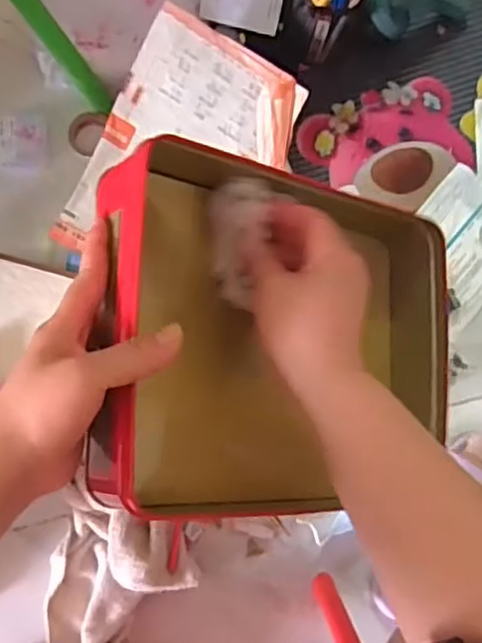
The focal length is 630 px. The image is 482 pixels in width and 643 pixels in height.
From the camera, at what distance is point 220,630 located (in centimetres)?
66.6

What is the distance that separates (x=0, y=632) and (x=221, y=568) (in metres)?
0.25

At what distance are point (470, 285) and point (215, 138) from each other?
358 mm

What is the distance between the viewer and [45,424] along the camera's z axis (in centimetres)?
27.6

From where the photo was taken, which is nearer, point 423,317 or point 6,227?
point 423,317

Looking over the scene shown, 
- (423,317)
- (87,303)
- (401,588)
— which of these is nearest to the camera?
(401,588)

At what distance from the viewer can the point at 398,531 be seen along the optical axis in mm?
292

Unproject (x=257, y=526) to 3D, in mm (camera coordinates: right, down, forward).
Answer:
(19, 236, 703)

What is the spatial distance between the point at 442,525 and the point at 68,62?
0.66 m

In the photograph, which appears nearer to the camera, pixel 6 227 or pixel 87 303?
pixel 87 303

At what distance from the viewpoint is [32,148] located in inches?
30.33

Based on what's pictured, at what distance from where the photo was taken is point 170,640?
2.130 ft

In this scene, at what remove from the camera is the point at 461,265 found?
808 mm

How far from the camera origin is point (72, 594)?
0.65 m

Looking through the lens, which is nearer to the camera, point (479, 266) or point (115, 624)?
point (115, 624)

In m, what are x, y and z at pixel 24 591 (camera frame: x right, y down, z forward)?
(-0.239, 0.298, 0.656)

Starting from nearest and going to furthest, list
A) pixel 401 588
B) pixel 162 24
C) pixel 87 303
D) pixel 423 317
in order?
pixel 401 588 → pixel 87 303 → pixel 423 317 → pixel 162 24

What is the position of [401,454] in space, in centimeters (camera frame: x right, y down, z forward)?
(7.7, 6.5, 30.2)

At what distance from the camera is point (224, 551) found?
0.69 m

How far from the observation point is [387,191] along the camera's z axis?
826mm

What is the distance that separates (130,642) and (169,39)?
0.66 m

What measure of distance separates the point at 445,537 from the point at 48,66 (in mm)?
733

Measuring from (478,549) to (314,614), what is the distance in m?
0.46
